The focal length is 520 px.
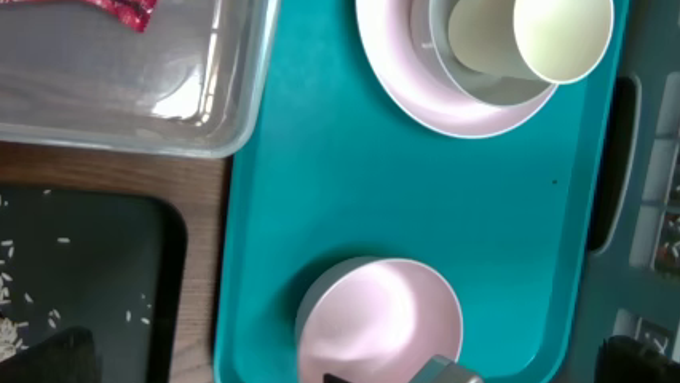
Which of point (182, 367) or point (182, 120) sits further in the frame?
point (182, 367)

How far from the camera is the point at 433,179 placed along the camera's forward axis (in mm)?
390

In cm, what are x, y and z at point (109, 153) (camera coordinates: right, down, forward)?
(-13.8, -2.3, 31.2)

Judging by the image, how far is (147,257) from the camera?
325mm

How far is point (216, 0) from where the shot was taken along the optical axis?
314mm

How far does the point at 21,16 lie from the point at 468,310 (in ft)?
1.20

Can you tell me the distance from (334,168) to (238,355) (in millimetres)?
143

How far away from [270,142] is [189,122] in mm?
53

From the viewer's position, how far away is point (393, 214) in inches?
15.09

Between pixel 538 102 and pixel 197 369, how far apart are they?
1.026 feet

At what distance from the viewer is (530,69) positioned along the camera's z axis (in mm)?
297

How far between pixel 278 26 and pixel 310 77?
0.04 meters

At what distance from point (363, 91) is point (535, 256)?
21.0 centimetres

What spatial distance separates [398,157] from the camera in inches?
14.83

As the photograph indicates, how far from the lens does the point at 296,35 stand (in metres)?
0.34

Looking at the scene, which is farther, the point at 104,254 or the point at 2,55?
the point at 104,254

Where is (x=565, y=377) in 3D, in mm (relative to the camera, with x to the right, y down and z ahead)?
(197, 162, 452)

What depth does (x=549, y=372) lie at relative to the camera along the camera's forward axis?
44.9 centimetres

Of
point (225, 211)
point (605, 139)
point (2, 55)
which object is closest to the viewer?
point (2, 55)

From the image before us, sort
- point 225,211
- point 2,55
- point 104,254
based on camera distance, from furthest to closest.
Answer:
point 225,211
point 104,254
point 2,55

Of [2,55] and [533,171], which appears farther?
[533,171]

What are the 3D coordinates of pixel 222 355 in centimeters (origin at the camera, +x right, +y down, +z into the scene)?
(-7.6, 10.6, 34.3)

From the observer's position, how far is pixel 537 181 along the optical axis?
1.399 feet
